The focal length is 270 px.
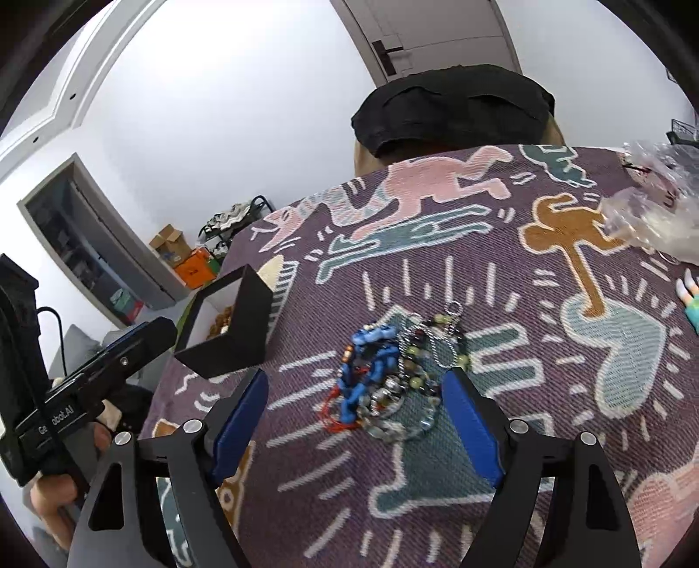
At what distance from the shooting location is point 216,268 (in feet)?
6.986

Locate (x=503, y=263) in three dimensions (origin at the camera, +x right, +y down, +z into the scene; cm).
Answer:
(14.7, -3.7, 23.5)

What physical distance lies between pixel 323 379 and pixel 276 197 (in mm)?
1851

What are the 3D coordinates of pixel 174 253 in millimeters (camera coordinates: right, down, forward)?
(-1712, -452, 2126)

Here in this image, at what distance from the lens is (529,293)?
0.202 meters

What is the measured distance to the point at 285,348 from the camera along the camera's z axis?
0.932 ft

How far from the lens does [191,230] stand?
2077mm

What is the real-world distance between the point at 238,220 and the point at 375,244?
1.683 metres

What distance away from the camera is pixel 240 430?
0.265 feet

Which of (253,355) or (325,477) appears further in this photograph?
(253,355)

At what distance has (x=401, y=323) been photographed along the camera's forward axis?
24.1 cm

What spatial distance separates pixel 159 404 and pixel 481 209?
51.5cm

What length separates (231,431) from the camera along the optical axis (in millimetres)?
75

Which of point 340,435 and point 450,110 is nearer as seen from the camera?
point 340,435

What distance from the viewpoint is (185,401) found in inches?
11.58

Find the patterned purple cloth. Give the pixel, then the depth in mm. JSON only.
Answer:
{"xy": [437, 284], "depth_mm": 254}

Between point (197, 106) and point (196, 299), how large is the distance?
5.869ft

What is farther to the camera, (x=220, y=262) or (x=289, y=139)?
(x=220, y=262)
